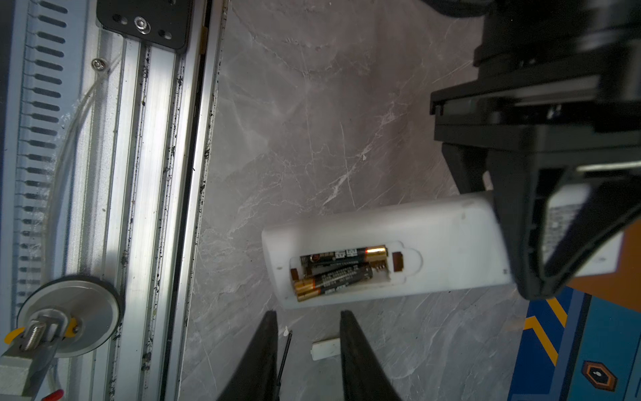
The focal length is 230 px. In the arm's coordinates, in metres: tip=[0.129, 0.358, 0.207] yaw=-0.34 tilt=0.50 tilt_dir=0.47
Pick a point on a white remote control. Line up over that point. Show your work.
White remote control: pixel (433, 243)
Where the gripper would land: (291, 289)
Offset right in the image: about 0.065 m
Offset up in the image: about 0.025 m
Image right, in the arm's axes = (cos(yaw), sin(yaw)) = (cos(-0.34), sin(-0.34)) = (0.943, -0.333)
Image up, in the arm's axes = (-sin(yaw), cos(yaw)) = (0.333, 0.943)
Move = offset right * image right + offset up * image up = 0.065 * (0.943, -0.333) + 0.025 * (0.333, 0.943) = (0.070, 0.002) m
Goal = tip + move = (0.129, 0.358) + (0.070, 0.002) = (0.199, 0.360) m
Length of the move = sqrt(0.070^2 + 0.002^2) = 0.070 m
Lined up already (within 0.02 m)? 0.070 >= 0.02, so no
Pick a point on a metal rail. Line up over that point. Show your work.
Metal rail: pixel (145, 174)
Where the gripper would land: (291, 289)
Offset right in the image: about -0.107 m
Offset up in the image: about 0.054 m
Image right, in the arm's axes = (cos(yaw), sin(yaw)) = (cos(-0.34), sin(-0.34)) = (0.943, -0.333)
Image up, in the arm's axes = (-sin(yaw), cos(yaw)) = (0.333, 0.943)
Move = offset right * image right + offset up * image up = -0.107 * (0.943, -0.333) + 0.054 * (0.333, 0.943) = (-0.083, 0.087) m
Goal = tip + move = (0.129, 0.358) + (-0.083, 0.087) = (0.046, 0.445) m
Length of the move = sqrt((-0.083)^2 + 0.087^2) = 0.120 m
Lined up already (within 0.02 m)? 0.120 >= 0.02, so no
